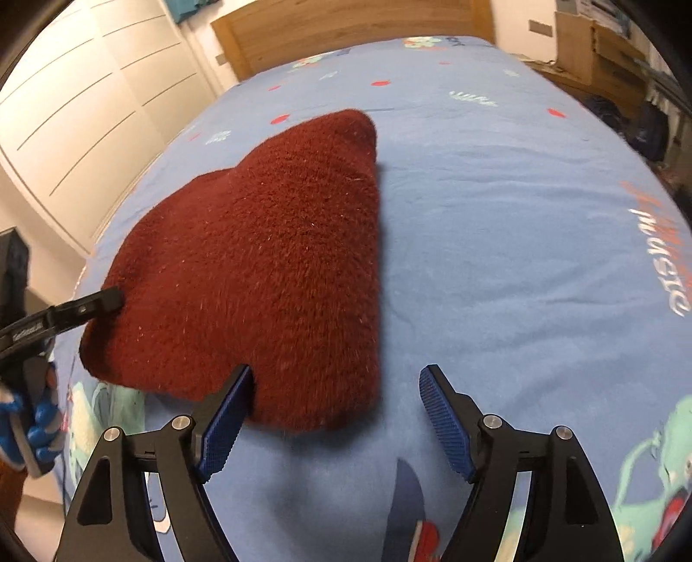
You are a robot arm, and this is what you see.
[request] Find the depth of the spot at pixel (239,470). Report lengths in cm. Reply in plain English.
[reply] About 14.3 cm from the camera.
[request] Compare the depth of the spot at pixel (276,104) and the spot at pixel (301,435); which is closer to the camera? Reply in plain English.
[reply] It's the spot at pixel (301,435).
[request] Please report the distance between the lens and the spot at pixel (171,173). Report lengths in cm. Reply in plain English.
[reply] Its depth is about 48.3 cm.
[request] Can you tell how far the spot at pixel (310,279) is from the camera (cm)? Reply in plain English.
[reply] It's roughly 12.7 cm from the lens.
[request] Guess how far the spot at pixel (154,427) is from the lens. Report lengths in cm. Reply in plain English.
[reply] Maybe 17.3 cm.
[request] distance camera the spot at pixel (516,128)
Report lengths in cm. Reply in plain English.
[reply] The spot at pixel (516,128) sits about 26.5 cm away.
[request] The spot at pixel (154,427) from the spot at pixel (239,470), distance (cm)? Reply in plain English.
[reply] Around 10.1 cm.
